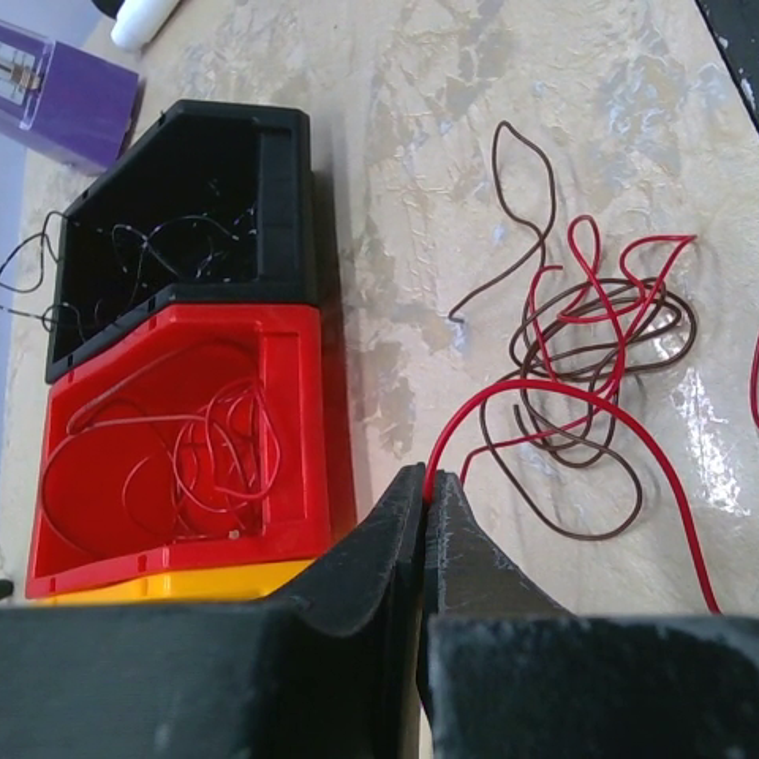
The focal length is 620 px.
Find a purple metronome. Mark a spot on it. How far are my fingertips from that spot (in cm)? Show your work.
Where the fingertips would meet: pixel (429, 486), depth ~ 14.8 cm
Purple metronome: pixel (51, 95), depth ~ 50.7 cm
Ahead = object depth - fingertip depth = 50.7 - 14.8 = 35.9 cm
Right of the fingertips ~ -33.5 cm
Down from the fingertips ~ -26.5 cm
Total distance = sqrt(ahead**2 + right**2 + down**2) = sqrt(35.9**2 + (-33.5)**2 + (-26.5)**2) = 55.8 cm
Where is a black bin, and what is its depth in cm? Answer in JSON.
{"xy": [198, 217], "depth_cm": 39.1}
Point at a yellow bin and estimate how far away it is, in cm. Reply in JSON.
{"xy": [252, 581], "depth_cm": 25.7}
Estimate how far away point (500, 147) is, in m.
0.29
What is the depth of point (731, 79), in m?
0.23
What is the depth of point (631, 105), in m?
0.25
